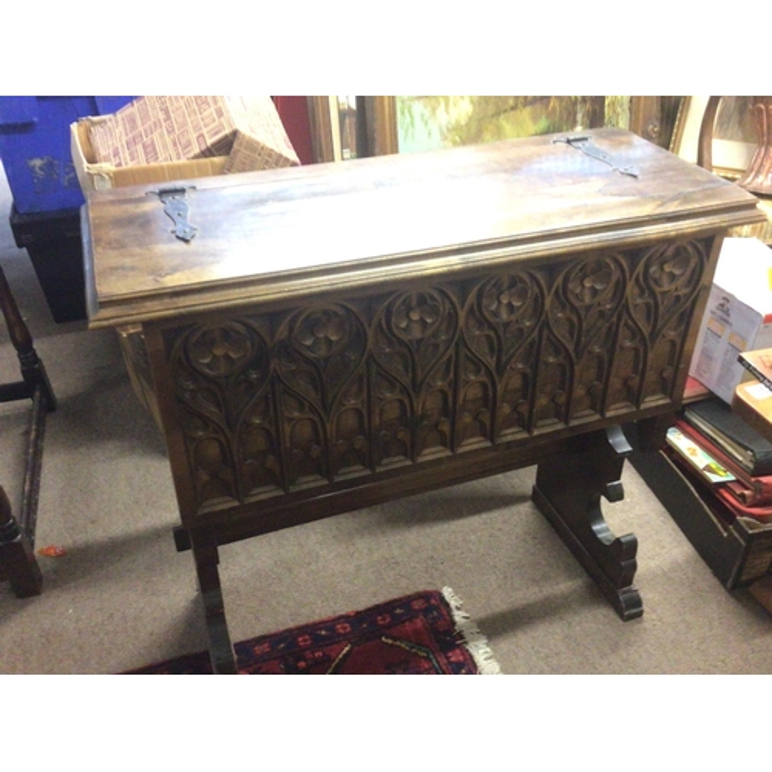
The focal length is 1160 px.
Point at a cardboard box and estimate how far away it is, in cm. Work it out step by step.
Location: (179, 141)
Edge pixels: (71, 152), (284, 132)
Span in pixels = √((284 − 71)² + (152 − 132)²) = 214 px
Real span ≈ 37.1 cm
Distance = focal length × real span ÷ span in pixels = 1160 × 37.1 ÷ 214 = 201.1 cm
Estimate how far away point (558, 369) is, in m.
1.610
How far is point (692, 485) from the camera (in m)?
1.980
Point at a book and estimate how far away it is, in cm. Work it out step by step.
Location: (698, 457)
Edge pixels: (667, 431), (731, 480)
Span in pixels = √((731 − 667)² + (480 − 431)²) = 81 px
Real span ≈ 13.6 cm
Distance = focal length × real span ÷ span in pixels = 1160 × 13.6 ÷ 81 = 194.8 cm
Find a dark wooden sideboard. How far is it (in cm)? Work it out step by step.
Location: (413, 329)
Edge pixels: (130, 366), (704, 297)
Span in pixels = √((704 − 130)² + (366 − 297)²) = 578 px
Real span ≈ 75.7 cm
Distance = focal length × real span ÷ span in pixels = 1160 × 75.7 ÷ 578 = 151.9 cm
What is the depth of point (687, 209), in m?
1.499
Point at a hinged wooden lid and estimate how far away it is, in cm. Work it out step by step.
Location: (389, 223)
Edge pixels: (88, 260), (755, 199)
Span in pixels = √((755 − 88)² + (260 − 199)²) = 670 px
Real span ≈ 86.3 cm
Distance = focal length × real span ÷ span in pixels = 1160 × 86.3 ÷ 670 = 149.4 cm
